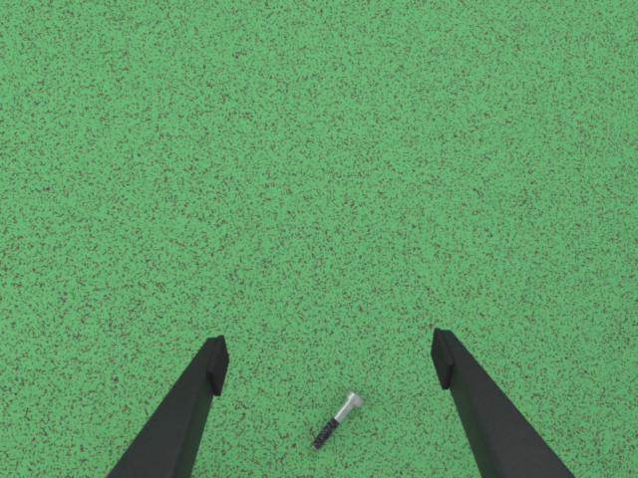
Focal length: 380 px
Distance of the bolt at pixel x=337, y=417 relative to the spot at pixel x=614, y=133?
13.1 inches
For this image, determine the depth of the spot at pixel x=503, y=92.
13.0 inches
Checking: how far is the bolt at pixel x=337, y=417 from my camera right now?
10.5 inches
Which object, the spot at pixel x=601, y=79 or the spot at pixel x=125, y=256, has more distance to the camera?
The spot at pixel x=601, y=79
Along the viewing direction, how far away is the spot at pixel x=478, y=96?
12.9 inches
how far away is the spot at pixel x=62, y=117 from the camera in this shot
11.6 inches
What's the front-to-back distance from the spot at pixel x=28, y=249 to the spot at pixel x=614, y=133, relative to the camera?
2.1 inches
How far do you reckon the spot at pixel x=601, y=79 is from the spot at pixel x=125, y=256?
16.9 inches
